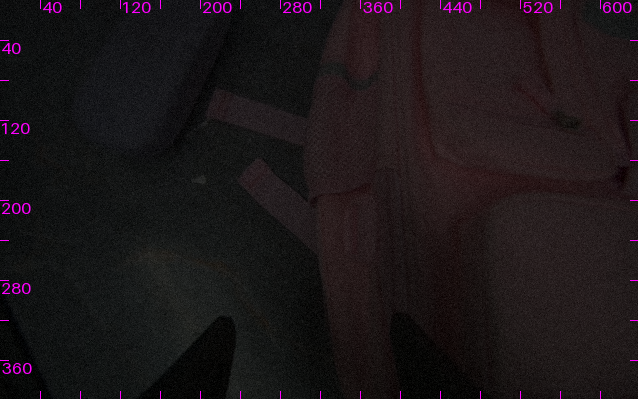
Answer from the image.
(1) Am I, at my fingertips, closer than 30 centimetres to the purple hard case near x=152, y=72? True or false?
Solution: true
